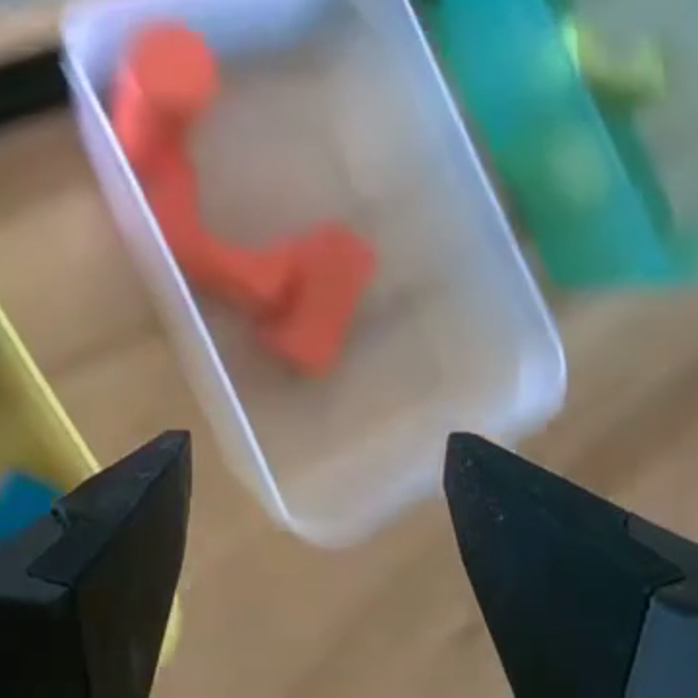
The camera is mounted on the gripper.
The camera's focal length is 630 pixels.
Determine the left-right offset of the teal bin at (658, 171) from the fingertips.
0.208 metres to the right
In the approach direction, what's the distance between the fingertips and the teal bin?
About 0.272 metres
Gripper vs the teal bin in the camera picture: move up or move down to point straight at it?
Up
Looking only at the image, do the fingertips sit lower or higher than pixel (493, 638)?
Higher
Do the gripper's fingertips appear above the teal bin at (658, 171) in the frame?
No
